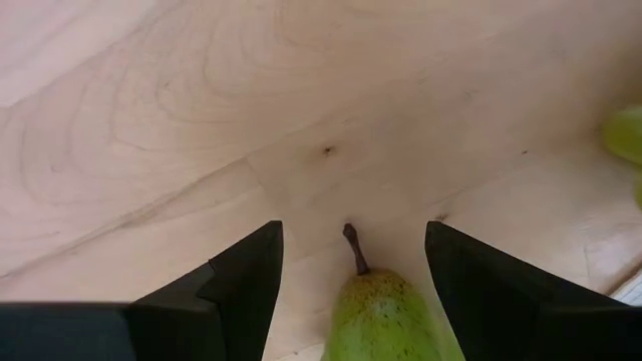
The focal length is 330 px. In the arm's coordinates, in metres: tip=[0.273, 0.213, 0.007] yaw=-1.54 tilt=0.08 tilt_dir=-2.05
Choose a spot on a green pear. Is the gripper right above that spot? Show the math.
Green pear: pixel (380, 316)
Going straight down, the gripper lands at: (350, 227)
Error right in the image ≈ 0.007 m
Error up in the image ≈ -0.020 m
Image right, in the arm's axes = (cos(yaw), sin(yaw)) = (cos(-1.54), sin(-1.54)) = (0.031, -1.000)
Image up, in the arm's axes = (-sin(yaw), cos(yaw)) = (1.000, 0.031)
Move = error right * image right + error up * image up = 0.007 * (0.031, -1.000) + (-0.020) * (1.000, 0.031) = (-0.020, -0.008) m
New position = tip + move = (0.273, 0.213) + (-0.020, -0.008) = (0.253, 0.205) m
Distance to move = sqrt((-0.020)^2 + (-0.008)^2) = 0.022 m
Lined up (within 0.02 m)? 0.022 >= 0.02, so no
